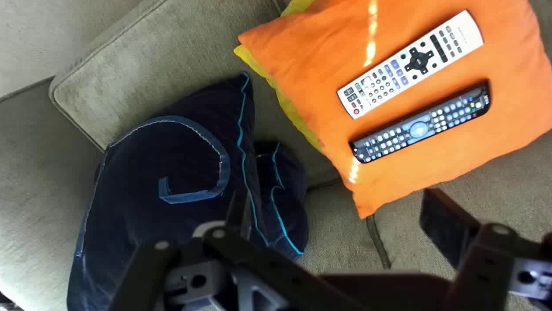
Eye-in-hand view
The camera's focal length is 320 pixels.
From the lens, the silver remote at pixel (410,64) is about 44.2 cm away.
The real-world distance between the surface at (539,54) and the black remote at pixel (421,123) is approximately 19.0 cm.
In this photo, of the surface at (149,17) and the dark blue pillow at pixel (183,157), the one closer to the camera is the dark blue pillow at pixel (183,157).
The black remote at pixel (421,123) appears at a camera distance of 47.3 cm.
From where the picture was taken, the surface at (539,54) is about 46.0 cm away.
